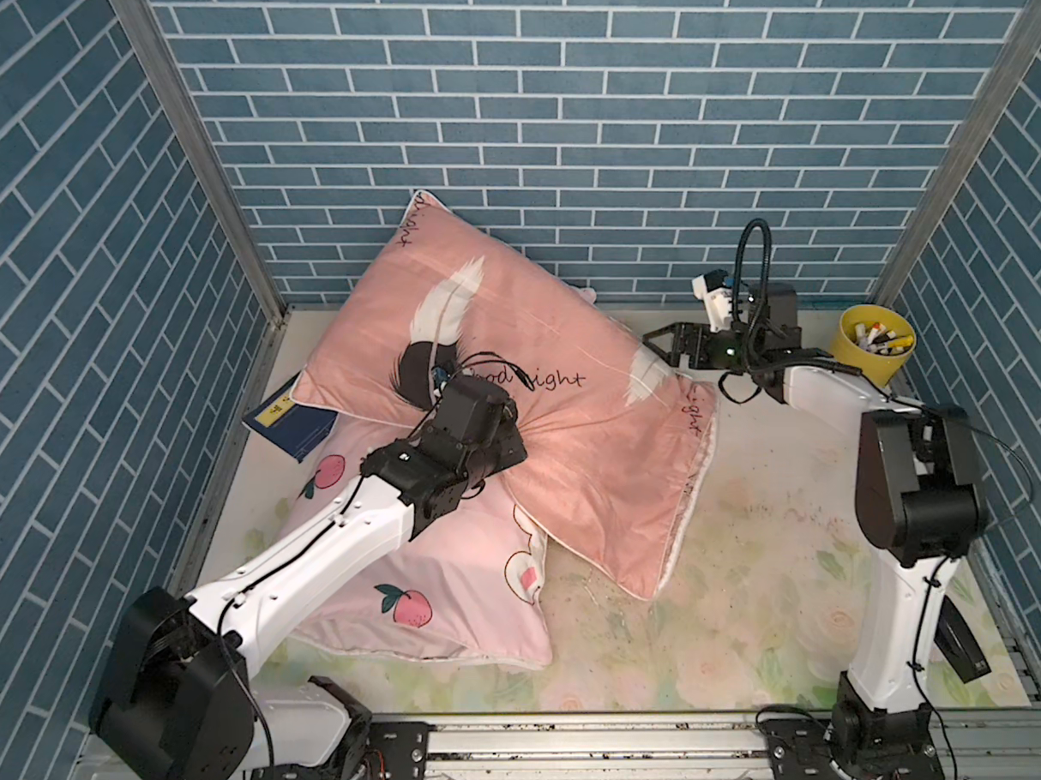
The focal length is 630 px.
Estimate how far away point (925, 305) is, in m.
1.13
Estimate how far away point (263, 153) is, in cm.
101.3
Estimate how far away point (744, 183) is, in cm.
106.4
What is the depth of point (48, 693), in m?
0.70
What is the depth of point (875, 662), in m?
0.64
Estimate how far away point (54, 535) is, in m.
0.71
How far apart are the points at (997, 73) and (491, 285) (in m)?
0.79
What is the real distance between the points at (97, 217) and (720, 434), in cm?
93.1
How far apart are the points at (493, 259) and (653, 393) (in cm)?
33.2
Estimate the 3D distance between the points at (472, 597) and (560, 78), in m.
0.73
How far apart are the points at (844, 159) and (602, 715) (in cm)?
90.7
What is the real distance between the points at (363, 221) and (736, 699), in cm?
93.5
